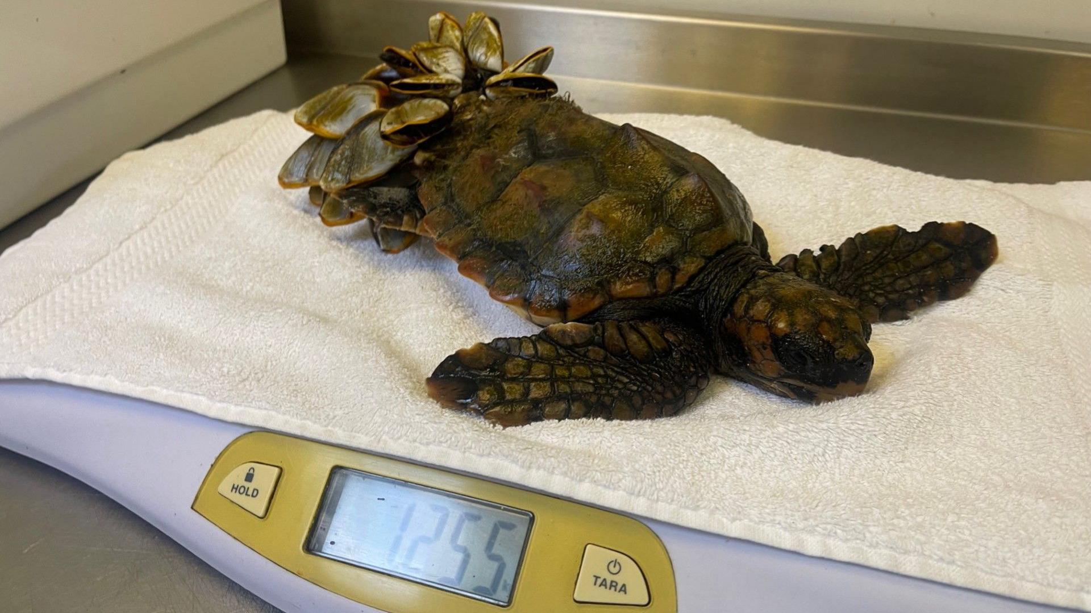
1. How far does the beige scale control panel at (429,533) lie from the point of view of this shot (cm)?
30.7
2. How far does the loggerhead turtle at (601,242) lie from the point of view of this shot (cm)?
37.0
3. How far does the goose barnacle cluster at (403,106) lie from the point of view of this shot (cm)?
42.2
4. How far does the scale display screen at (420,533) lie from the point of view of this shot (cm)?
30.7
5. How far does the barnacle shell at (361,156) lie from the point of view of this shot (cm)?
43.1
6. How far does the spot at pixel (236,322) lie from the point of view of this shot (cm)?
38.2
